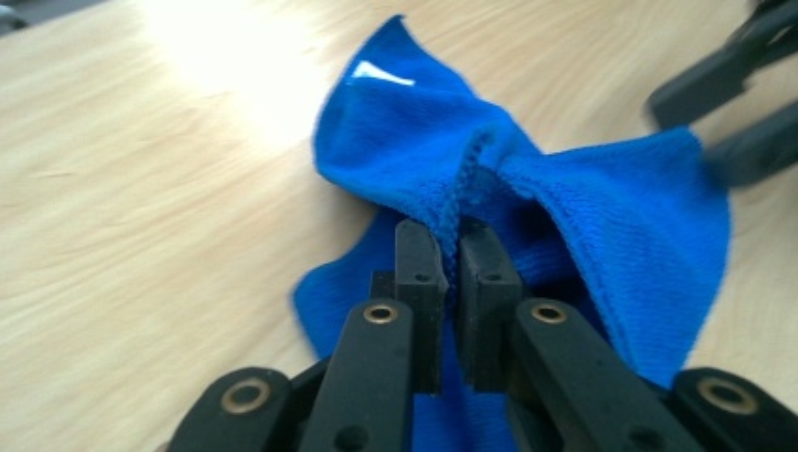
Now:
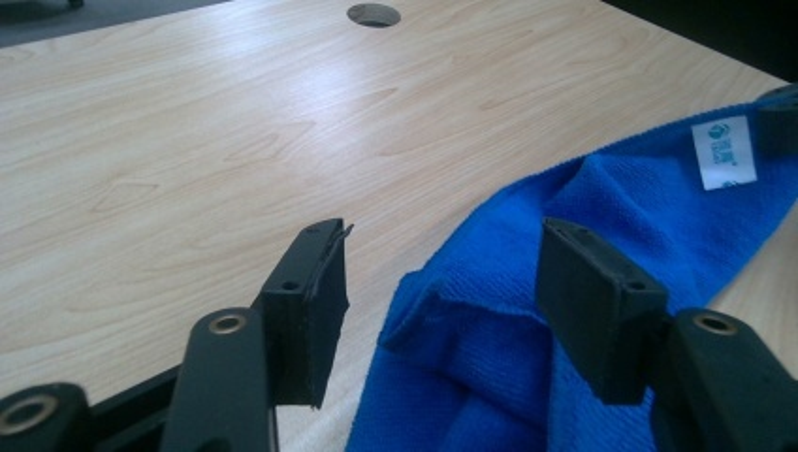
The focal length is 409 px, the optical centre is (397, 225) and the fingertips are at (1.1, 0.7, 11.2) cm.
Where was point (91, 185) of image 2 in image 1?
[3, 183]
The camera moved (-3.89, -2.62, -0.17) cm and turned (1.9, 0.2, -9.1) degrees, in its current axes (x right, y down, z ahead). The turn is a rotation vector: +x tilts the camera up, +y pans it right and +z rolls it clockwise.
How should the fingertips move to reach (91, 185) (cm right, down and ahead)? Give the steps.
Same point in image 1: (3, 183)
Lens distortion: small
Corrected for the turn = (3, 183) rotated by (-1.9, -0.2, 9.1) degrees = (13, 135)
Parallax in x = 13 - 91 = -78 px
Pixels from centre = 13 - 397 = -384 px
Depth = (focal length * move right - pixels from centre * move ahead) / parallax = (409 * (-3.89) - (-384) * (-0.17)) / (-78) = (-1591.01 - 65.28) / (-78) = -1656.29 / (-78) = 21.2 cm
Right of the camera ≈ -16.0 cm
Down from the camera ≈ -2.1 cm
Offset = (right, down, depth) - fingertips = (-16.0, -2.1, 21.2) - (1.1, 0.7, 11.2) = (-17.1, -2.8, 10.0) cm
Would the fingertips close on that exact spot? no
